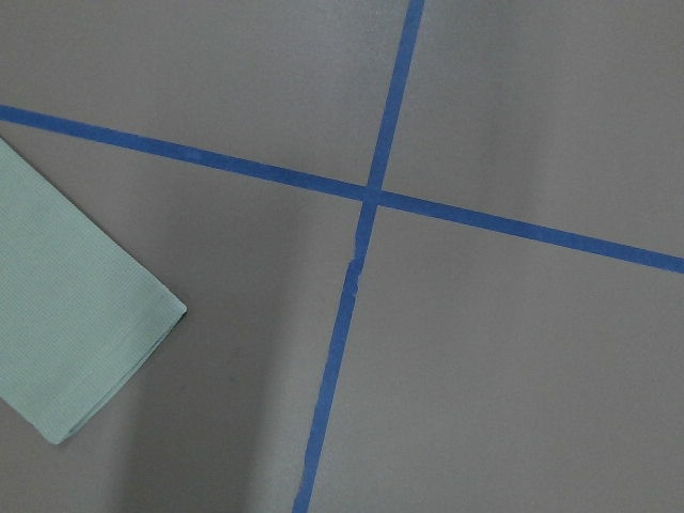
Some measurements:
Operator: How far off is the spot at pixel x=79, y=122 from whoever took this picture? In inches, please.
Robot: 12.7
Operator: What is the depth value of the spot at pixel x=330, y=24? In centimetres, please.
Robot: 32.5
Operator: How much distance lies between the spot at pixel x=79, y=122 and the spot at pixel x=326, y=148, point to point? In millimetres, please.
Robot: 163
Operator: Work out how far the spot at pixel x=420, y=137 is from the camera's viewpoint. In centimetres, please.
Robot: 32.5
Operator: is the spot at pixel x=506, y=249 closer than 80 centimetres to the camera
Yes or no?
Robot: Yes
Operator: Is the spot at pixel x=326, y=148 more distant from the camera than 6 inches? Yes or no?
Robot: Yes
